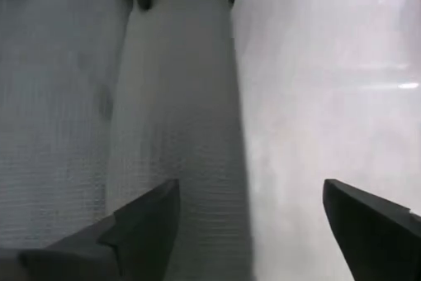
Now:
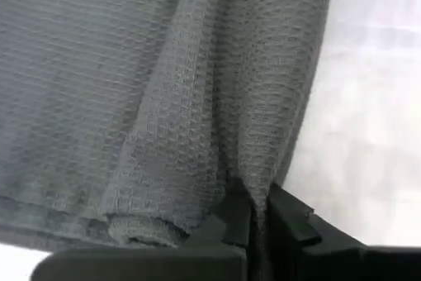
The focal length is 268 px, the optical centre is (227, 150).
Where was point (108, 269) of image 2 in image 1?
on the gripper
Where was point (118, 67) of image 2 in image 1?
[85, 156]
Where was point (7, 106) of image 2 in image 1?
[3, 197]
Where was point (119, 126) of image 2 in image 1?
[87, 200]
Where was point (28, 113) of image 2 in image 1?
[19, 200]
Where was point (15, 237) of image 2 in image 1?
out of view
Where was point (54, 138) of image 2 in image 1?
[39, 216]
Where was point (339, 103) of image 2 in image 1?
[251, 157]
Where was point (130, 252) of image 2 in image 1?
on the gripper
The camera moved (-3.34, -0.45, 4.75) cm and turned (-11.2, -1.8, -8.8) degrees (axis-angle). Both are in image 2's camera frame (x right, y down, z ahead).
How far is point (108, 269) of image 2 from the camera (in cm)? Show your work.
In image 1: it moves with the camera, so can't triangulate
Estimated depth ≈ 3.5 cm
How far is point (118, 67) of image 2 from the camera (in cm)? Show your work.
In image 1: (85, 156)
Lens distortion: small
Without the rotation = (85, 156) rotated by (11.2, 1.8, 8.8) degrees = (97, 82)
Disparity in x = 97 − 118 = -21 px
Pixels from centre = 97 − 227 = -130 px
Depth = (focal length × move right − pixels from centre × move ahead) ÷ disparity = (268 × (-3.34) − (-130) × 4.75) ÷ (-21) = (-895.12 − (-617.5)) ÷ (-21) = -277.62 ÷ (-21) = 13.2 cm
